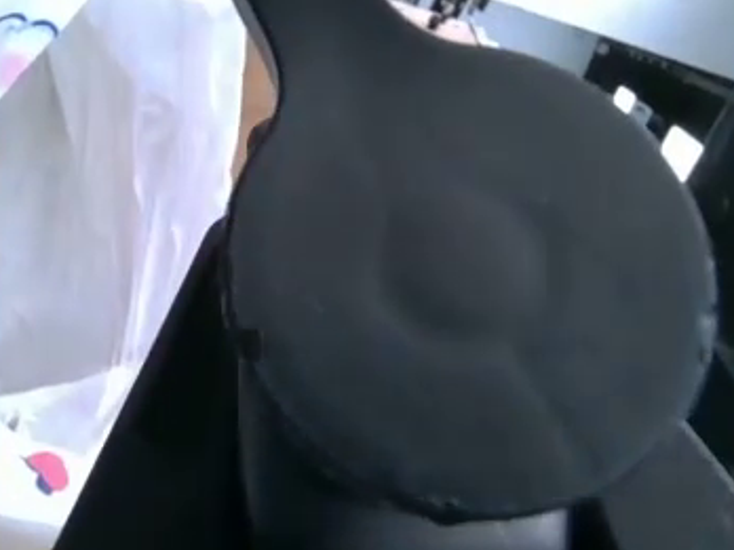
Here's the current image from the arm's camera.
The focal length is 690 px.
the point at column 3, row 447 to the point at column 195, row 24 straight line (centimeters) = 23.6
the point at column 155, row 245 to the bag at column 45, row 207 straight line (centimeters) = 7.2
the point at column 91, row 190 to the point at column 47, row 70 straight line (centimeters) = 9.1
the point at column 17, row 5 to the point at column 64, row 106 straight line (centimeters) = 15.2
